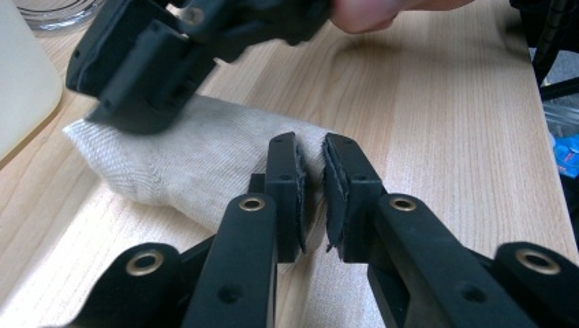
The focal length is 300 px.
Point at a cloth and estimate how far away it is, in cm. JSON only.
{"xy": [183, 167], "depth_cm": 9.6}
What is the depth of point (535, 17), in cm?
20.4
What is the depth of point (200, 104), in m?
0.113
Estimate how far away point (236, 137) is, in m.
0.105
